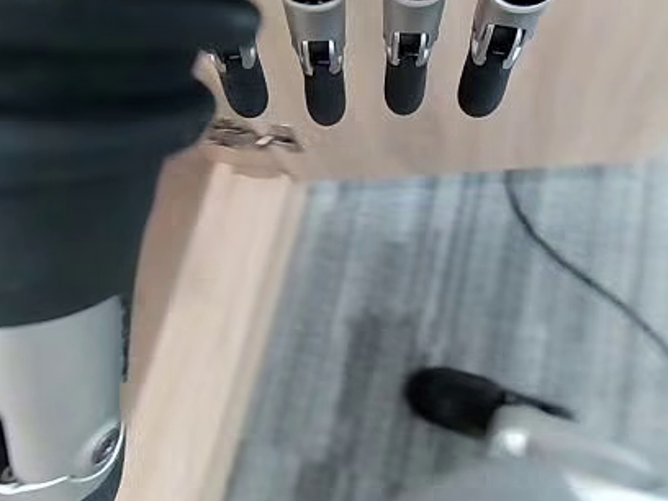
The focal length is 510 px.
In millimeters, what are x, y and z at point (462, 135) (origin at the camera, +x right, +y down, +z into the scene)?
(126, -114, 509)

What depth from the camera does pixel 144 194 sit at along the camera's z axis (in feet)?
0.217

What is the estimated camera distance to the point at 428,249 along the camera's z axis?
0.616m

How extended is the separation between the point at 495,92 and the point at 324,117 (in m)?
0.061

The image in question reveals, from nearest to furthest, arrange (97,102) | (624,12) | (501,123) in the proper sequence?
(97,102), (624,12), (501,123)

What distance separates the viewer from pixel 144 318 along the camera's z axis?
579mm

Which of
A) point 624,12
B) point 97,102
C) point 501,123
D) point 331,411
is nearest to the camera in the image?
point 97,102

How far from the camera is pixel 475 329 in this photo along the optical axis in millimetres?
590

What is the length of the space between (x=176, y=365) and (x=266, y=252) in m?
0.157

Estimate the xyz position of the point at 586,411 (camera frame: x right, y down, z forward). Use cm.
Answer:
(25.5, 16.3, 54.9)

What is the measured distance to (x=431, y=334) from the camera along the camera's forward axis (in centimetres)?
59.7

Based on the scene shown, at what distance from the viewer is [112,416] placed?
0.270ft

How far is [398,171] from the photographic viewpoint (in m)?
0.601

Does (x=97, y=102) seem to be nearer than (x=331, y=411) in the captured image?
Yes

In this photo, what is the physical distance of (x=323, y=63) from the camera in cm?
16.3

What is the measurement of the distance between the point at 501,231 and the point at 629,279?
13.5 centimetres

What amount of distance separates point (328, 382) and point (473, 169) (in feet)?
0.964

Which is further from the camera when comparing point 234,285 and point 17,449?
point 234,285

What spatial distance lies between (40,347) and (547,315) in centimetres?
58.3

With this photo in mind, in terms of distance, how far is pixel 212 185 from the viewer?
60.4cm

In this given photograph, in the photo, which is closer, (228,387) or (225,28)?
(225,28)

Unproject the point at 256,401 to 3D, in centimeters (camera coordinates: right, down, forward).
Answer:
(-9.1, 17.4, 60.0)

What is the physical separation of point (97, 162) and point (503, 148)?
1.728 ft
